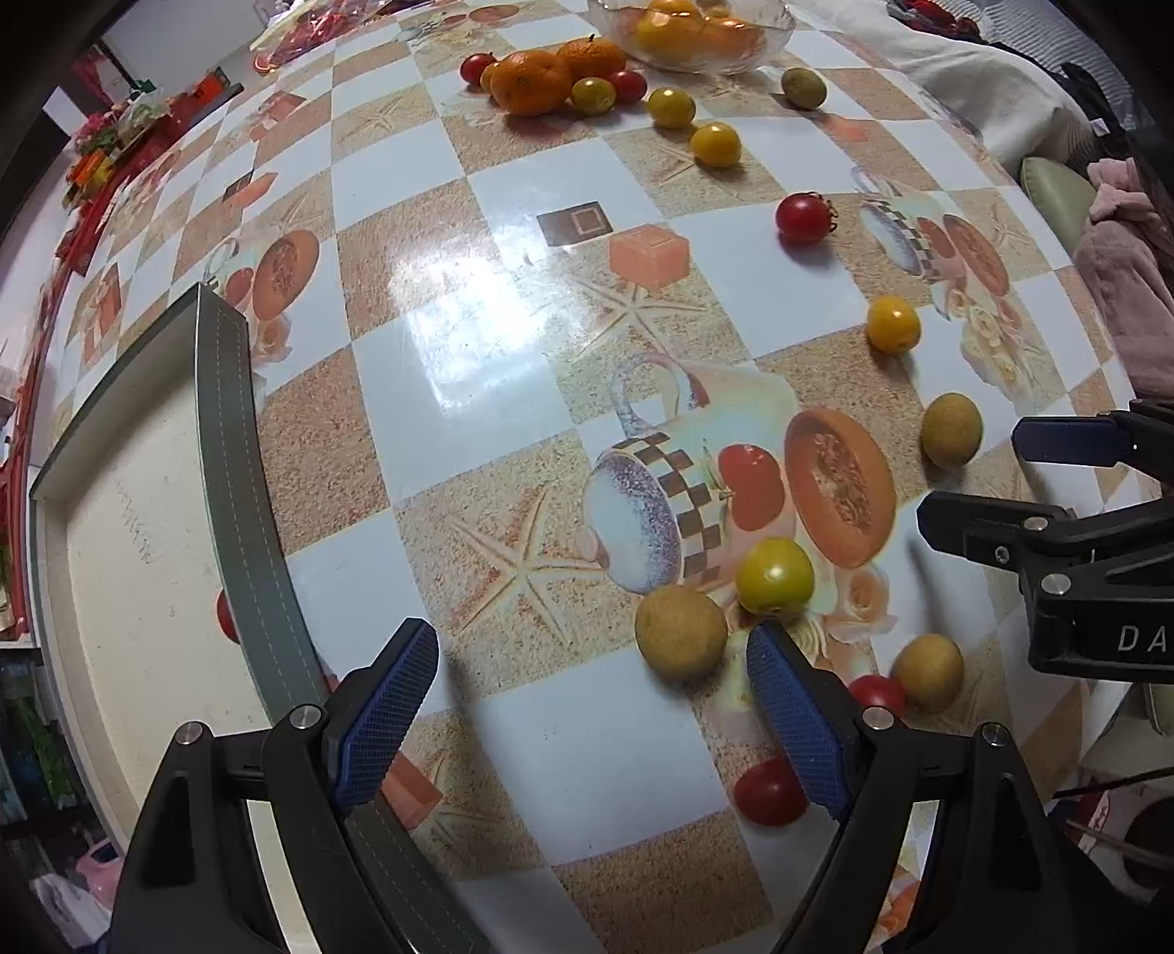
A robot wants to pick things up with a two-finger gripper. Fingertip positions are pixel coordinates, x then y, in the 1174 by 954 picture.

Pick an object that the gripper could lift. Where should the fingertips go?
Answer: [[663, 507], [684, 738]]

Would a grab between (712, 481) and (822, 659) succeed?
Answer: Yes

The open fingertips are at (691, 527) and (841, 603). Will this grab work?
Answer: Yes

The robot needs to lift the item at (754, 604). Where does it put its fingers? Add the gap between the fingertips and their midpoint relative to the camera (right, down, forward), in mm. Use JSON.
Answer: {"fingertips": [[746, 492], [781, 670]], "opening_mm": 54, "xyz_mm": [50, 24, 122]}

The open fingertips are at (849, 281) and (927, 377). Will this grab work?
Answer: Yes

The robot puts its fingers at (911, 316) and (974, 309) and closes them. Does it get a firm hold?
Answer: No

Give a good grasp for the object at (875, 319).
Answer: [[845, 288], [920, 379]]

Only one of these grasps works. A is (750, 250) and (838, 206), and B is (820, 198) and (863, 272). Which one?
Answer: A

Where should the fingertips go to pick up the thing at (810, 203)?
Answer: [[750, 200], [847, 257]]

